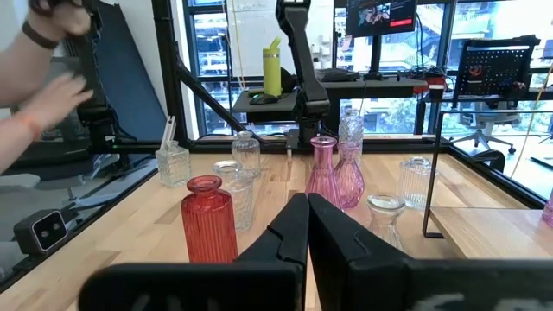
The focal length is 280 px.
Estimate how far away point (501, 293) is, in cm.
3.5
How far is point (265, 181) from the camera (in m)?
0.60
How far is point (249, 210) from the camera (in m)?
0.43
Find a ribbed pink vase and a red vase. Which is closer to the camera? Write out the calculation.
Ribbed pink vase: pixel (321, 184), depth ~ 38.4 cm
Red vase: pixel (206, 206), depth ~ 27.3 cm
Compare the depths: 27.3 < 38.4
Closer: red vase
